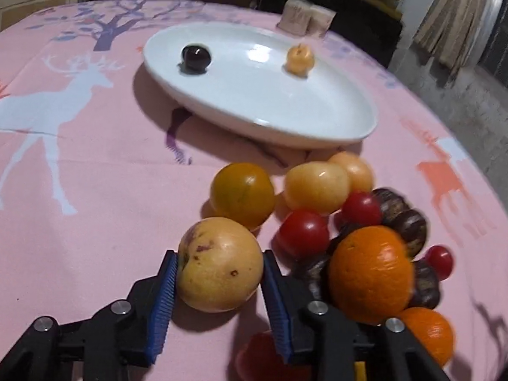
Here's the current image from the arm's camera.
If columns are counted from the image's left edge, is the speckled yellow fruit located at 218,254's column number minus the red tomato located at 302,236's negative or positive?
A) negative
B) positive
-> A
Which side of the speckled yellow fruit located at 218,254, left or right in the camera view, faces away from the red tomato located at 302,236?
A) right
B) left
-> B
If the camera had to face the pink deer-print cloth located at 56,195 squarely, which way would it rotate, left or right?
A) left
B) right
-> A
